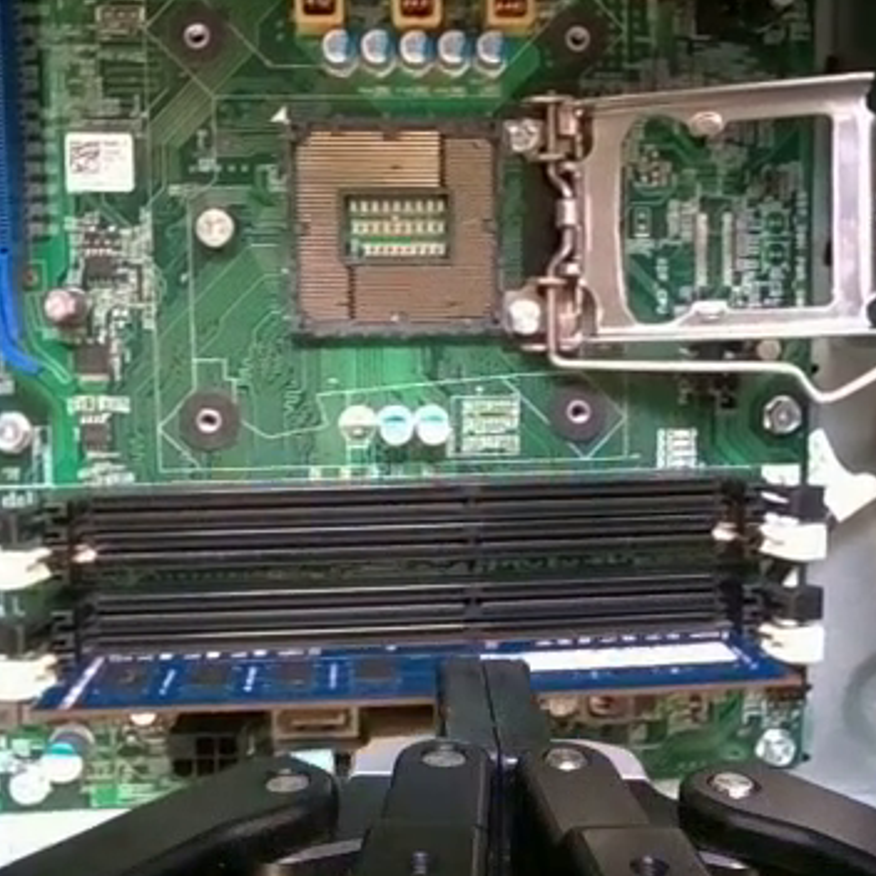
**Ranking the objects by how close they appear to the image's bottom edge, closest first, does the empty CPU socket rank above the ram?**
no

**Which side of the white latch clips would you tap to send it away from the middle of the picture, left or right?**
right

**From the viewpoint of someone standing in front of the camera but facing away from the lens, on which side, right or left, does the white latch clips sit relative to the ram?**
left

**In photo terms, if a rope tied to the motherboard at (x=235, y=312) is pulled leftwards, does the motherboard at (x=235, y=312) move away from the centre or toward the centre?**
away from the centre

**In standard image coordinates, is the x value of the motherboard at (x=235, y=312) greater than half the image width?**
no

